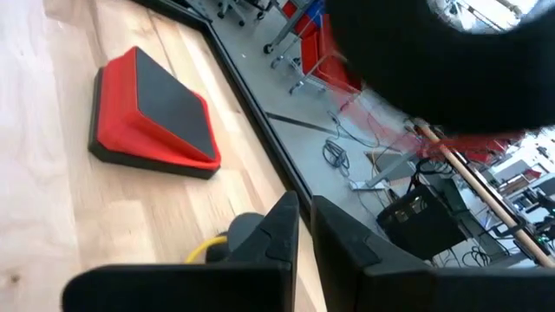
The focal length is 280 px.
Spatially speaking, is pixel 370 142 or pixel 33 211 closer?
pixel 33 211

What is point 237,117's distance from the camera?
0.399 metres

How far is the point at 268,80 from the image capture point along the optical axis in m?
2.760

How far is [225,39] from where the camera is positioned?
2720 mm

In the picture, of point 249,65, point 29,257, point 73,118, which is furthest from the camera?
point 249,65

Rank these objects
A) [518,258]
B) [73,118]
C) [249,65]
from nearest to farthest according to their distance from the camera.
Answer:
1. [73,118]
2. [518,258]
3. [249,65]

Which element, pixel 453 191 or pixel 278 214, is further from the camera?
pixel 453 191

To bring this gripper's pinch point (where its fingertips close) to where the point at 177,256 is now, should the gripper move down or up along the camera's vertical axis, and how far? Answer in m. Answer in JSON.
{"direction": "down", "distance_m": 0.056}

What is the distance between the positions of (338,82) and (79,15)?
3.118m

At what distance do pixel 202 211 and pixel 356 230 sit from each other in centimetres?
20.0

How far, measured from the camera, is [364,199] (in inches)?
94.51

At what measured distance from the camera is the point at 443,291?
3.6 centimetres

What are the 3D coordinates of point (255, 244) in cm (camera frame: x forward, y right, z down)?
(6.6, -0.5, 2.0)

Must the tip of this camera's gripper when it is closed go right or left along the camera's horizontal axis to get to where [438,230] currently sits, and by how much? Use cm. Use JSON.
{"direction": "right", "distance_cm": 113.3}

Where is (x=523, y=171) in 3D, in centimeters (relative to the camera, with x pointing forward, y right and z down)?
(240.2, 211.3, 11.7)

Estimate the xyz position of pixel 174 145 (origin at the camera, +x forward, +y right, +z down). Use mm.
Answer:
(241, -90, -11)

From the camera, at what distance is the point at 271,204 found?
323 mm

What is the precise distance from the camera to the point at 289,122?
7.947 feet

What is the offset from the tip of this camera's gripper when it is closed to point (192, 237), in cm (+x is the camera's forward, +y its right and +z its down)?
(11.9, -8.1, 4.6)

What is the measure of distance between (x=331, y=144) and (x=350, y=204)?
743mm

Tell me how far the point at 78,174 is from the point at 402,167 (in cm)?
284.3

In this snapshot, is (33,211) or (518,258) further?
(518,258)

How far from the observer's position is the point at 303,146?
230.7 cm

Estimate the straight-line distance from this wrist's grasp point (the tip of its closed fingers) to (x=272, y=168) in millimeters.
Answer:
264

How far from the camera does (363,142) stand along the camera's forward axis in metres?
3.537

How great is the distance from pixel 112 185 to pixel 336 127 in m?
3.078

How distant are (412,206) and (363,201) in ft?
1.250
